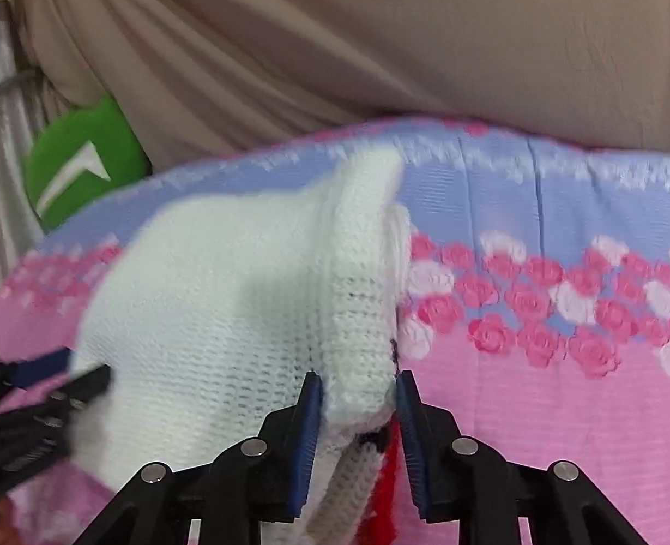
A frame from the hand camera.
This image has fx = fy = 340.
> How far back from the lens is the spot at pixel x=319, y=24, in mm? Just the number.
357
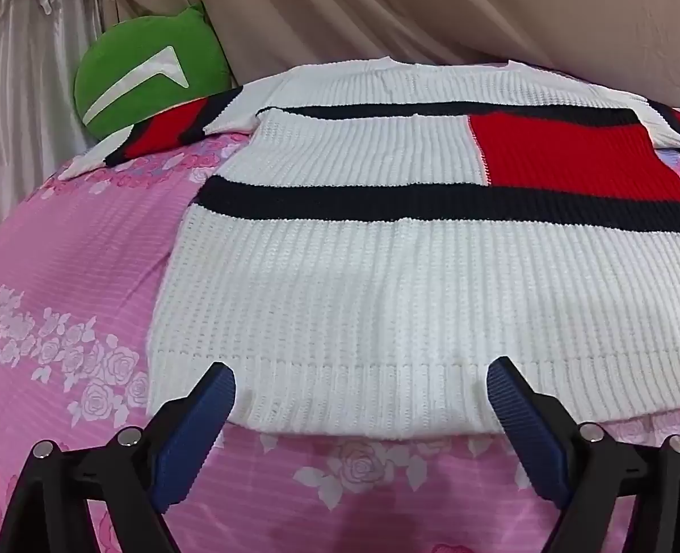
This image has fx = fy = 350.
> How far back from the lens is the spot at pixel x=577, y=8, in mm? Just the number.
294
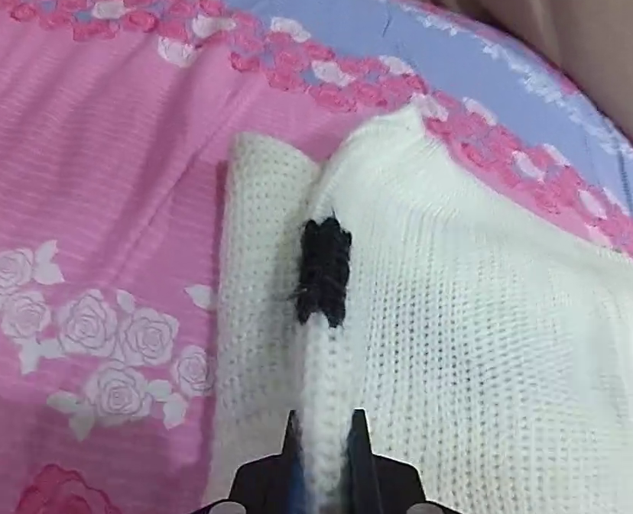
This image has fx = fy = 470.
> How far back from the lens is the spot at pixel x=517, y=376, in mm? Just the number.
191
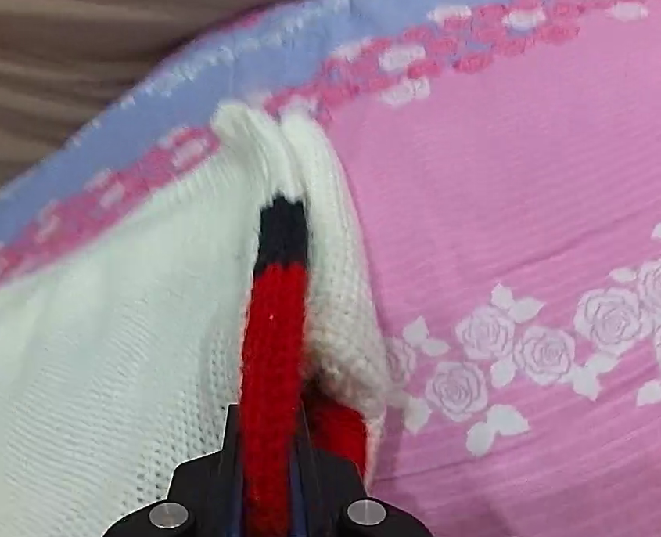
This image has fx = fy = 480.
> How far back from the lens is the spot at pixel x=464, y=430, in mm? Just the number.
142
